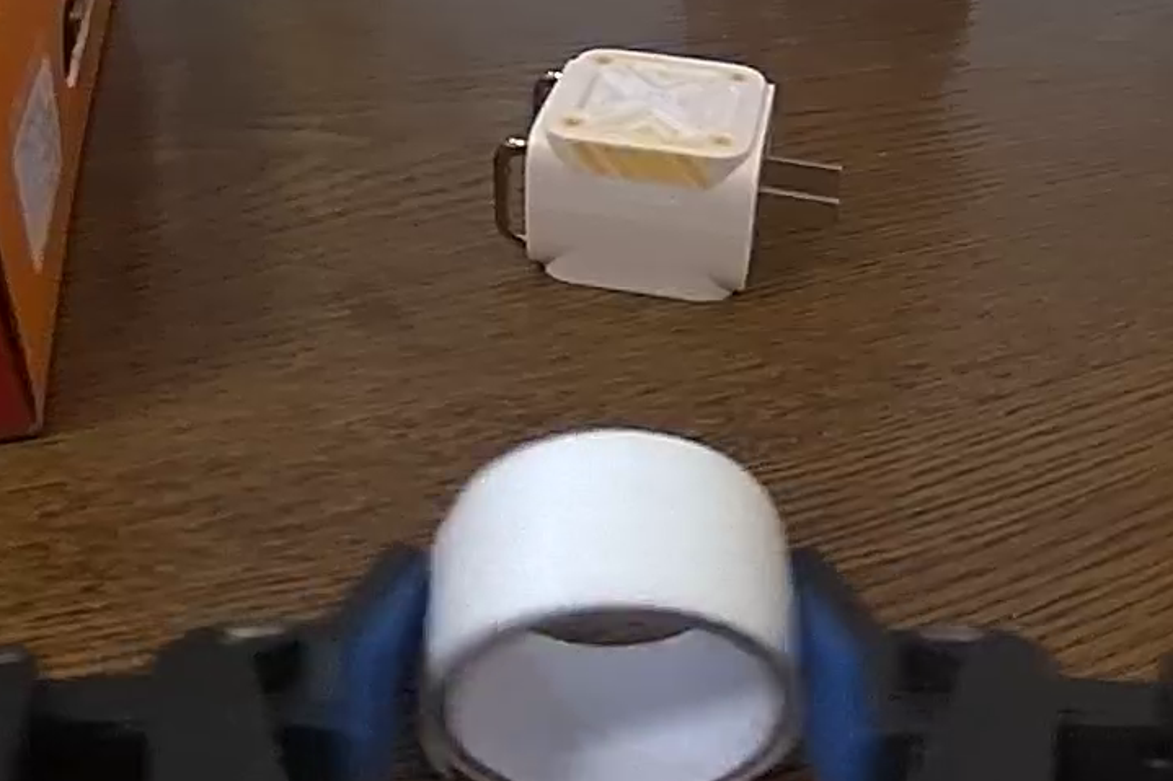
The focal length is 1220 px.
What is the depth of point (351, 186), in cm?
26.6
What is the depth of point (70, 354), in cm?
21.5
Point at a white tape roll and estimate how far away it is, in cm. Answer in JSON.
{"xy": [606, 574], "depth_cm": 11.3}
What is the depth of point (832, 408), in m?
0.21
